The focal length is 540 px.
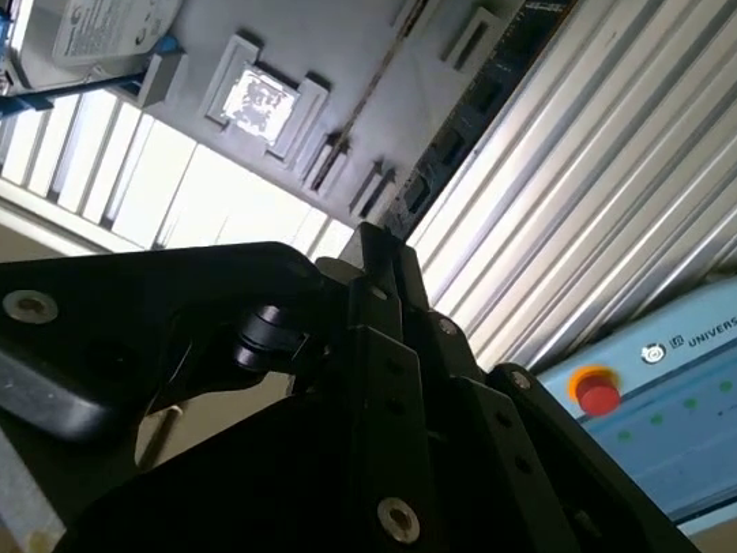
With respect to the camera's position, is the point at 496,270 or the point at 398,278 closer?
the point at 398,278

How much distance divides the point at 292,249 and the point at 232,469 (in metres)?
0.058

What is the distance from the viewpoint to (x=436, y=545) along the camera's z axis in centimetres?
6.2

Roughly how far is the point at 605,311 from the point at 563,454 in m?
0.340

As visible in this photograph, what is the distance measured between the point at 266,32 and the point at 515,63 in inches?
8.73

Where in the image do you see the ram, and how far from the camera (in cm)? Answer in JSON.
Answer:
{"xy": [369, 89], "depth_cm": 33.1}

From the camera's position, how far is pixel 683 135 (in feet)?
1.147

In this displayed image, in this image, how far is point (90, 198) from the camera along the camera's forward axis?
37.2 centimetres

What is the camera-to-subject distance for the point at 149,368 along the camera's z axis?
0.071m

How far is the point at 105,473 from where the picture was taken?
65mm

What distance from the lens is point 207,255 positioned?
10.1cm

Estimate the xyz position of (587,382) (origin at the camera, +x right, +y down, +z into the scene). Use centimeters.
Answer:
(15.7, 7.6, 38.7)

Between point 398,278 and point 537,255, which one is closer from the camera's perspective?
point 398,278

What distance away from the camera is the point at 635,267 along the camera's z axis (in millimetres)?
392

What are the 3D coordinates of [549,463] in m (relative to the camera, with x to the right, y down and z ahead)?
(0.034, 0.035, 0.101)

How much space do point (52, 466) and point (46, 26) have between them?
198 mm

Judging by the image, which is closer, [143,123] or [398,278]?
[398,278]

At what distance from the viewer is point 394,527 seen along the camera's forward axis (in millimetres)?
61
